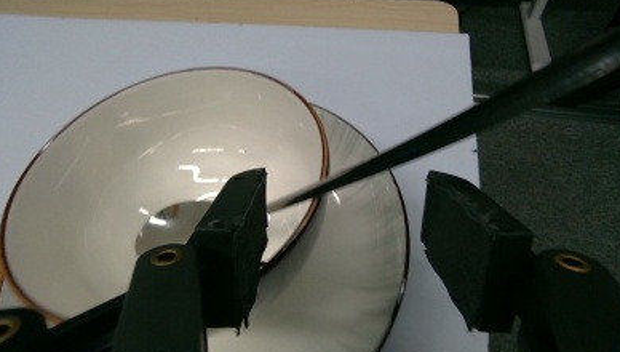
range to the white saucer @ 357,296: 0.152 m
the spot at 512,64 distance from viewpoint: 1.289 m
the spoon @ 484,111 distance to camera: 0.076 m
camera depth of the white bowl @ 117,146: 0.160 m
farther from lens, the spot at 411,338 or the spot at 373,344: The spot at 411,338
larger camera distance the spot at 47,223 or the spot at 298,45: The spot at 298,45
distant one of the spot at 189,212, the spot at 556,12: The spot at 556,12
